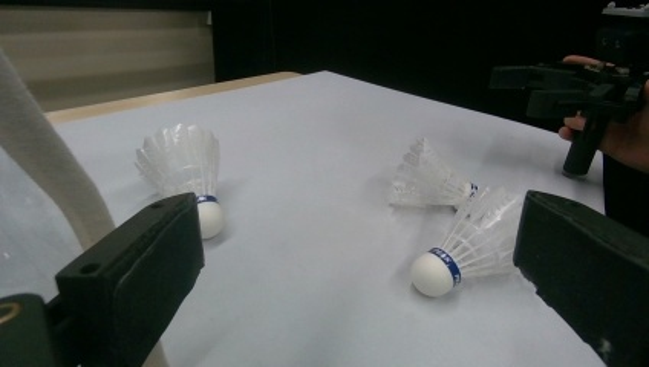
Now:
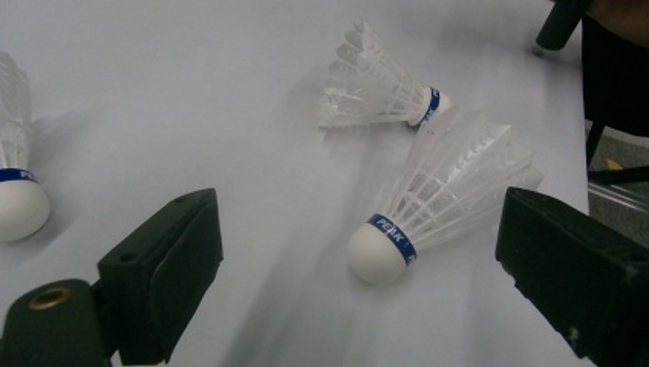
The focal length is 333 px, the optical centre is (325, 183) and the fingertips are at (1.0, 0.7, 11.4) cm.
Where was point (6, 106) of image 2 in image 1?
[207, 160]
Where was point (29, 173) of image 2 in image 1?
[218, 200]
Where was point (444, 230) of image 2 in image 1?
[480, 260]
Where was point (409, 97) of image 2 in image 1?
[455, 187]
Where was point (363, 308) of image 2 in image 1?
[422, 314]
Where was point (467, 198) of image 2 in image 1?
[495, 238]
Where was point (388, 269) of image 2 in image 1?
[440, 282]
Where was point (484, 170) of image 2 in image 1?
[506, 220]
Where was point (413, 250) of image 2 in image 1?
[458, 271]
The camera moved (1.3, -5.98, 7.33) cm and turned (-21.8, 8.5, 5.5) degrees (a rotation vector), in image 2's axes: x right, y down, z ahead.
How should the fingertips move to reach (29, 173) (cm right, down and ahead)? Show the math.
Match in image 1: (218, 200)
Lens distortion: small
Without the rotation = (218, 200) rotated by (21.8, -8.5, -5.5) degrees = (149, 80)
Disparity in x = 149 - 29 = 120 px
Pixels from centre = 149 - 325 = -176 px
Depth = (focal length * move right - pixels from centre * move ahead) / disparity = (333 * 1.3 - (-176) * 7.33) / 120 = (432.9 - (-1290.08)) / 120 = 1722.98 / 120 = 14.4 cm
Right of the camera = (x - centre x) * depth / focal length = (29 - 325) * 14.4 / 333 = -12.8 cm
Down from the camera = (y - centre y) * depth / focal length = (173 - 183) * 14.4 / 333 = -0.4 cm
From the fingertips = (right, down, depth) - fingertips = (-12.8, -0.4, 14.4) - (1.0, 0.7, 11.4) = (-13.8, -1.1, 3.0) cm
Would closing now pinch that exact spot? no
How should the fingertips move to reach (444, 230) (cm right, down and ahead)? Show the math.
Match in image 1: (480, 260)
Lens distortion: small
Without the rotation = (480, 260) rotated by (21.8, -8.5, -5.5) degrees = (422, 119)
Disparity in y = 119 - 230 = -111 px
Pixels from centre = 119 - 183 = -64 px
Depth = (focal length * move down - pixels from centre * move ahead) / disparity = (333 * (-5.98) - (-64) * 7.33) / (-111) = (-1991.34 - (-469.12)) / (-111) = -1522.22 / (-111) = 13.7 cm
Right of the camera = (x - centre x) * depth / focal length = (444 - 325) * 13.7 / 333 = 4.9 cm
Down from the camera = (y - centre y) * depth / focal length = (230 - 183) * 13.7 / 333 = 1.9 cm
From the fingertips = (right, down, depth) - fingertips = (4.9, 1.9, 13.7) - (1.0, 0.7, 11.4) = (3.9, 1.2, 2.3) cm
Would closing now pinch that exact spot? no
